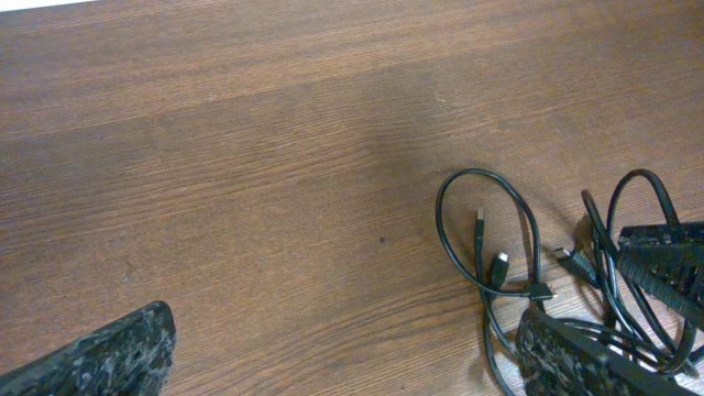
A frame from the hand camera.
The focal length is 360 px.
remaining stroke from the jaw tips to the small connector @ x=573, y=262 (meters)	0.213
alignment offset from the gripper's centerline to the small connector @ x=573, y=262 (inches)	right: 8.5, down: 5.4
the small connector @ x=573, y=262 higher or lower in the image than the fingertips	higher
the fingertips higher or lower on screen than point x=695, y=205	lower
